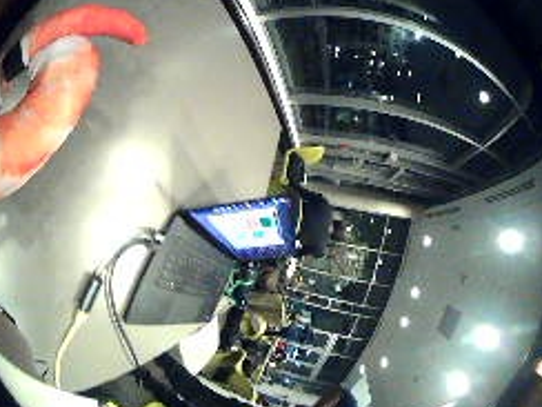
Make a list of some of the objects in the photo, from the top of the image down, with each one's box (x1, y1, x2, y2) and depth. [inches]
yellow chair: [280, 147, 324, 187], 75.6 in
black laptop: [124, 196, 295, 325], 14.1 in

